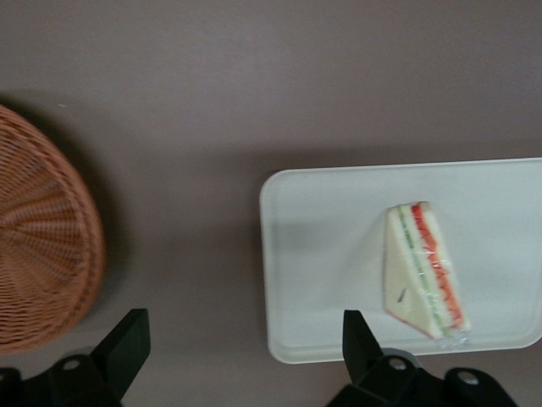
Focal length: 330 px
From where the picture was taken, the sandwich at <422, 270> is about 13.6 in away.
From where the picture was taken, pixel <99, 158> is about 14.2 in away.
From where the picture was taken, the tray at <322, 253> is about 16.0 in away.
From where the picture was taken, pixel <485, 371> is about 18.5 in away.
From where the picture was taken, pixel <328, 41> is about 13.2 in away.
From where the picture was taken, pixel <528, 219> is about 15.8 in away.
